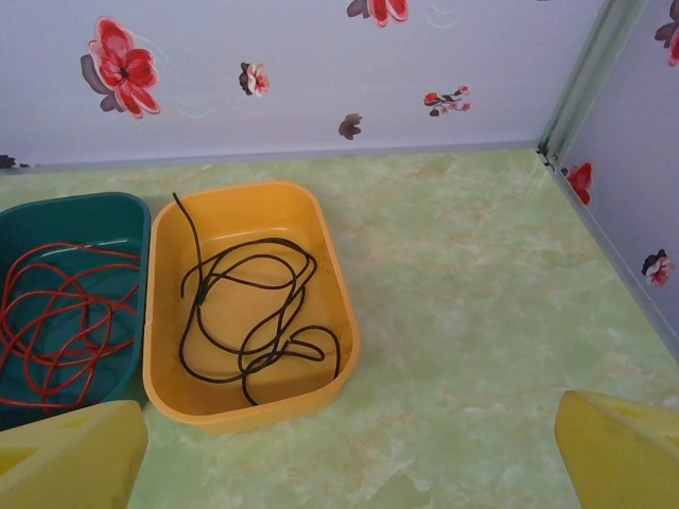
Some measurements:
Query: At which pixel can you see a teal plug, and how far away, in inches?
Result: can't see any teal plug
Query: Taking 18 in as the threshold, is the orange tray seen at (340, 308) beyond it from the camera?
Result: no
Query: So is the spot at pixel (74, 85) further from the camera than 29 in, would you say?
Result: no
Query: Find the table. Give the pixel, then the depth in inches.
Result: (477, 276), 17.6 in
